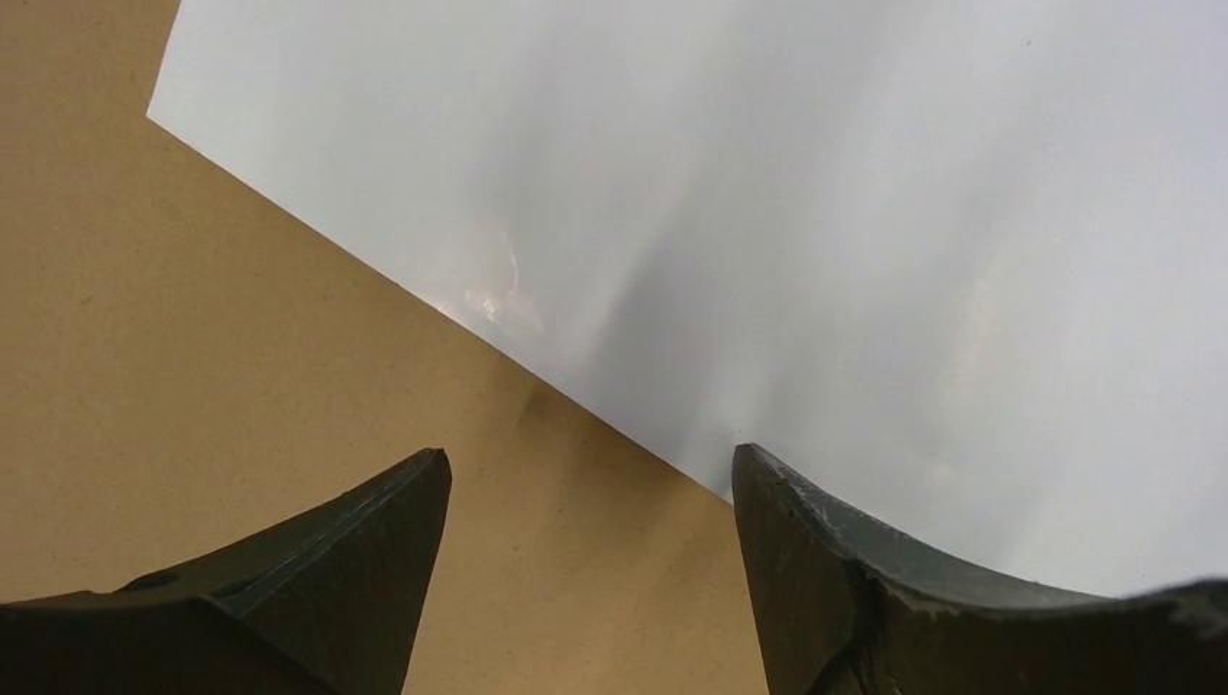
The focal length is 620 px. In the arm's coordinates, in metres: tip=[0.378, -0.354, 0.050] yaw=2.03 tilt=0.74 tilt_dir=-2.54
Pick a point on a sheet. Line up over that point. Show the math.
Sheet: pixel (829, 228)
Going straight down, the gripper lands at: (607, 432)
Offset right in the picture ≈ 0.059 m
Offset up in the picture ≈ 0.057 m
Picture right, in the arm's axes = (cos(yaw), sin(yaw)) = (cos(2.03), sin(2.03)) = (-0.443, 0.896)
Picture up, in the arm's axes = (-sin(yaw), cos(yaw)) = (-0.896, -0.443)
Move = offset right · picture right + offset up · picture up = 0.059 · (-0.443, 0.896) + 0.057 · (-0.896, -0.443) = (-0.077, 0.028) m
Target = tip + move = (0.378, -0.354) + (-0.077, 0.028) = (0.301, -0.326) m
Distance to move = √((-0.077)² + 0.028²) = 0.082 m
Lined up to begin with (within 0.02 m)? 0.082 ≥ 0.02, so no
